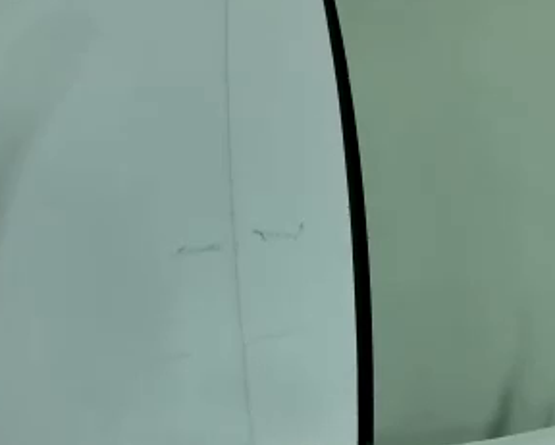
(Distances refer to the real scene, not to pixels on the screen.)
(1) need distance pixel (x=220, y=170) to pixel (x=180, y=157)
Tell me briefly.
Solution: 43 mm
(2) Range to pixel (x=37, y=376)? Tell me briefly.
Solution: Somewhere near 261 mm.
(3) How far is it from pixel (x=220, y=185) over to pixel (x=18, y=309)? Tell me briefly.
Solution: Estimated: 297 mm.
